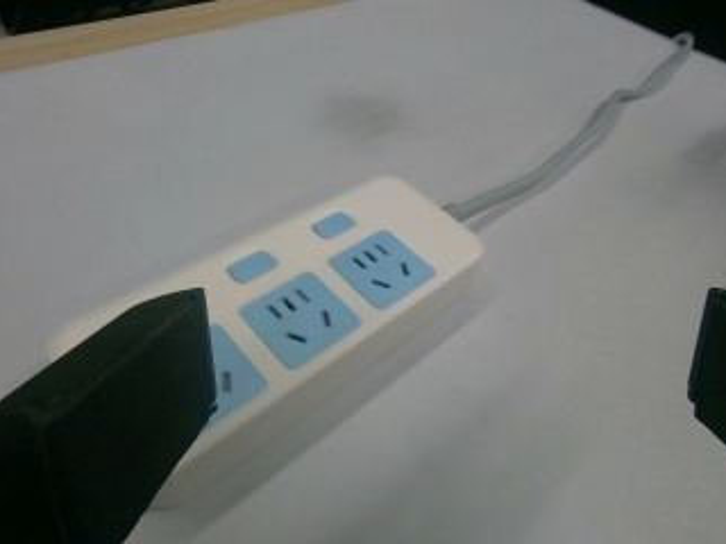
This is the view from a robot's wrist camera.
1. Locate any strip with one point.
314,307
2. Who is nearer to the camera, pixel 221,461 or pixel 389,155?
pixel 221,461
